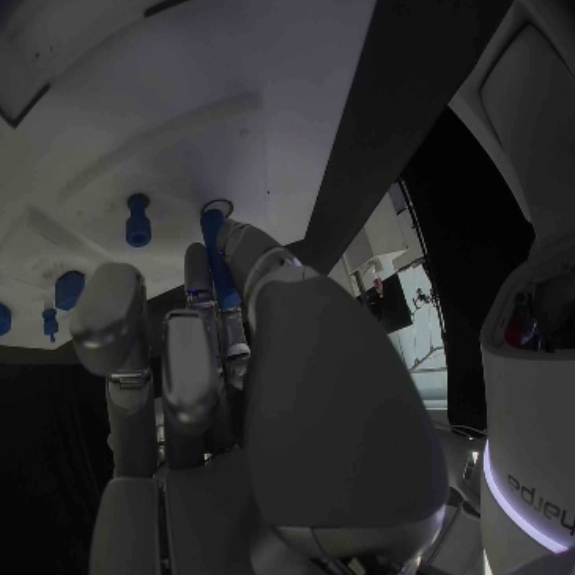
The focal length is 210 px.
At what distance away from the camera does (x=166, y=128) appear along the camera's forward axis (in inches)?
2.79

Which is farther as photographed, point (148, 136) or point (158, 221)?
point (158, 221)

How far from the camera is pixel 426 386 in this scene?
3271 mm

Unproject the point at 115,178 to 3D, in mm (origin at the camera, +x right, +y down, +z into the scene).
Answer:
(-79, -44, 76)

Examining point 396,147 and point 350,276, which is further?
point 350,276

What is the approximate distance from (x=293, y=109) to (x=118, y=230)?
4.50 inches

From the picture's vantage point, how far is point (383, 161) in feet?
0.55

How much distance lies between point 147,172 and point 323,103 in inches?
3.62

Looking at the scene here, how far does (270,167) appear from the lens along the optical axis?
0.13 meters

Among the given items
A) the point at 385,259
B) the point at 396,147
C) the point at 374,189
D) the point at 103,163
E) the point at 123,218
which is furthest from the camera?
the point at 385,259

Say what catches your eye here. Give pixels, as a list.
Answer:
- board (57, 178)

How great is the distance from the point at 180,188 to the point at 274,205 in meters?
0.08

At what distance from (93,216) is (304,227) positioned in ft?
0.62

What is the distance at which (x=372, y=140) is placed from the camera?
0.14 meters

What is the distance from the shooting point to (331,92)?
9.2 cm

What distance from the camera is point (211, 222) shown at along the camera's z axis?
126mm

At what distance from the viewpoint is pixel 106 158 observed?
0.07 meters

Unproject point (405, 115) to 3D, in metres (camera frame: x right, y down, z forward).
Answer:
(0.083, -0.098, 0.122)
